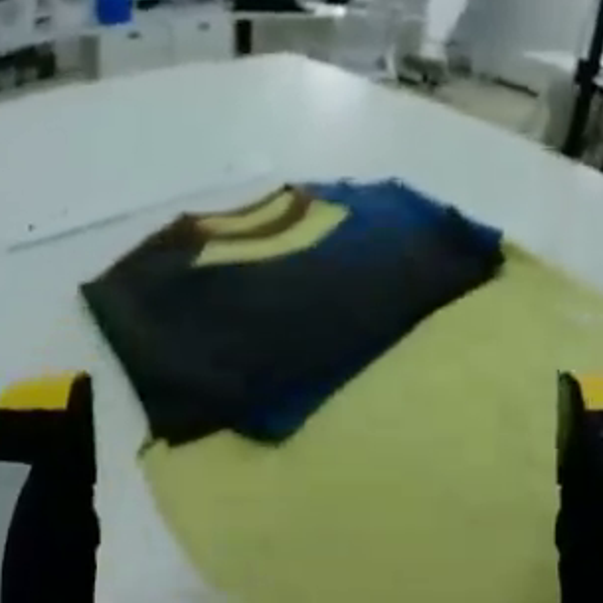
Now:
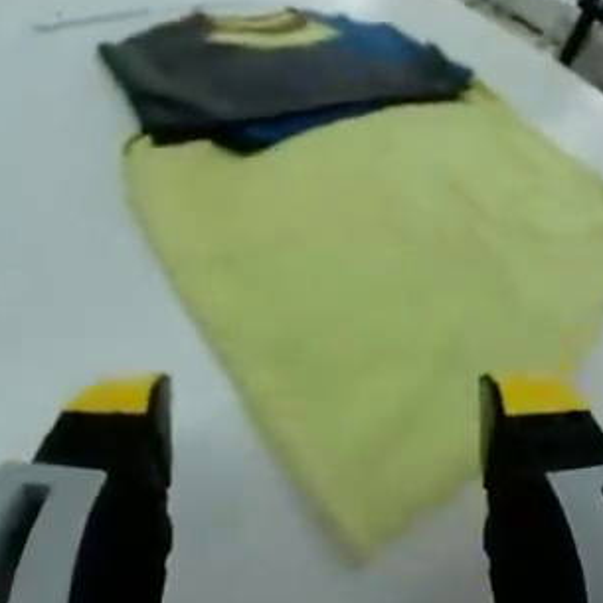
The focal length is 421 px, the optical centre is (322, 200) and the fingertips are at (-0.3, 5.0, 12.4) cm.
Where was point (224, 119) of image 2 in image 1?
[237, 405]
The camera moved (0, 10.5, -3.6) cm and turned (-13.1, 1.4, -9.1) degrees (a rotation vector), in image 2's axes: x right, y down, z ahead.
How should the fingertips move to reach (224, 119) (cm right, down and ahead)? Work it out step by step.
Match in image 1: (237, 405)
Lens distortion: too large to triangulate
Depth by eye ≈ 26.2 cm
Right of the camera ≈ -6.3 cm
Down from the camera ≈ -5.2 cm
Offset = (right, down, depth) − fingertips = (-6.3, -5.2, 26.2) − (-0.3, 5.0, 12.4) = (-6.0, -10.2, 13.8) cm
Between the fingers? no
